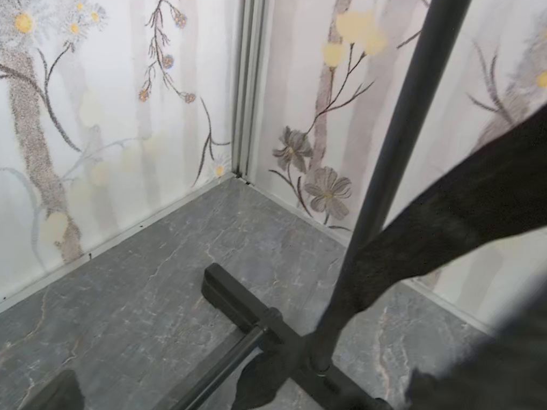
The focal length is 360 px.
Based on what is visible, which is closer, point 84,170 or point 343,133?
point 84,170

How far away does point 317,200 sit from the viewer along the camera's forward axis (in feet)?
2.35

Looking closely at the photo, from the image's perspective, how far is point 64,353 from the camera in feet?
1.36

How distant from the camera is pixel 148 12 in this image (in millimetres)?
478

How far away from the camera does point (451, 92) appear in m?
0.51

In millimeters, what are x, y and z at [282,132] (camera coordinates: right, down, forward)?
(16, -133, 696)

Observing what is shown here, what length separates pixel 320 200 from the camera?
713 millimetres

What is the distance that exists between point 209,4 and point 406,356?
1.838 ft

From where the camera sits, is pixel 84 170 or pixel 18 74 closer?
pixel 18 74

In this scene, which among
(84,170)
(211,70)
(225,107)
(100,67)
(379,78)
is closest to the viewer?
(100,67)

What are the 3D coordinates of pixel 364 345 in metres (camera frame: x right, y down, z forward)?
(0.118, 0.172, 0.500)

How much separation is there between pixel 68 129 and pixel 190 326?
29.2cm

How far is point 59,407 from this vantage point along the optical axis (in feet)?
0.27

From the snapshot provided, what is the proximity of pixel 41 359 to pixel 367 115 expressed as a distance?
21.49 inches

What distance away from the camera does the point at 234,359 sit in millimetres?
430

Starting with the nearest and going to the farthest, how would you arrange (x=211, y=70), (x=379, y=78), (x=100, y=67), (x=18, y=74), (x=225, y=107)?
(x=18, y=74), (x=100, y=67), (x=379, y=78), (x=211, y=70), (x=225, y=107)

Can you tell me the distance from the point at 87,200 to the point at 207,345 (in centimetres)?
26.9

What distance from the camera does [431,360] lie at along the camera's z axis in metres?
0.50

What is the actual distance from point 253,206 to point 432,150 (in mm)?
307

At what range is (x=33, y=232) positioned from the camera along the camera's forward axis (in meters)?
0.47

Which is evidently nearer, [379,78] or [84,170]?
[84,170]

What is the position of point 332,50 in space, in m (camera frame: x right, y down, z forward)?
(0.093, -0.232, 0.570)

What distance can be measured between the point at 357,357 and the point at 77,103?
478 millimetres
